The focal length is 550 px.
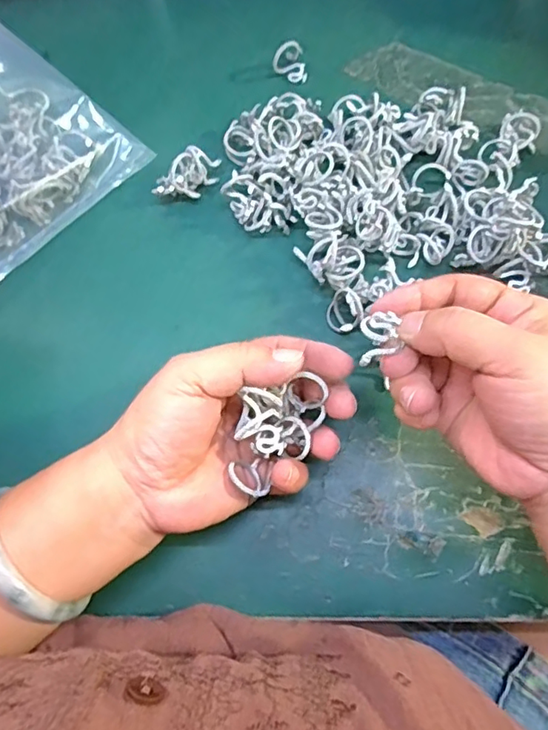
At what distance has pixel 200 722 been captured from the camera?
6.79 inches

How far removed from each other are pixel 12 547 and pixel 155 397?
87 millimetres

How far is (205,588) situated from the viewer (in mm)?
286

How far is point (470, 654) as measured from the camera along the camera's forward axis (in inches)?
15.40

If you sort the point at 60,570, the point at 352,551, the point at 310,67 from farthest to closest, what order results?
the point at 310,67
the point at 352,551
the point at 60,570

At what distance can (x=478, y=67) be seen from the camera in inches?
14.89

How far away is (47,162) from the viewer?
1.153 ft

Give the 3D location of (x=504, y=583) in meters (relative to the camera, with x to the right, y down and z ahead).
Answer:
(0.119, 0.113, 0.282)

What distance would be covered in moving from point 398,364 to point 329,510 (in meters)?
0.099

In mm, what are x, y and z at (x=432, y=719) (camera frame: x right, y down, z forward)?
(51, 115, 177)

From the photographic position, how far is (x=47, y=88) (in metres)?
0.357

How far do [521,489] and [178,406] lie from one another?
0.146 meters

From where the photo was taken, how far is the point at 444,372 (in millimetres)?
255

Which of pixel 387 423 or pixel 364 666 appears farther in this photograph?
pixel 387 423

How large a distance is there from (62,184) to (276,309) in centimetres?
16.2

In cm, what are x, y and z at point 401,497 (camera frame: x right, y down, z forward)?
(6.9, 7.1, 29.5)

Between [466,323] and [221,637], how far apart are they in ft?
0.587

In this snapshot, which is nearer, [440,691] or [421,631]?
[440,691]

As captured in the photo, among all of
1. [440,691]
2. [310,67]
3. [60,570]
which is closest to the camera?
[440,691]

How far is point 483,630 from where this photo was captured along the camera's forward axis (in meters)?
0.399

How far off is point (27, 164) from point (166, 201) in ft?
0.288

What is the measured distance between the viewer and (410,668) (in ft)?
0.660

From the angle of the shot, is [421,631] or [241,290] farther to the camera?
[421,631]
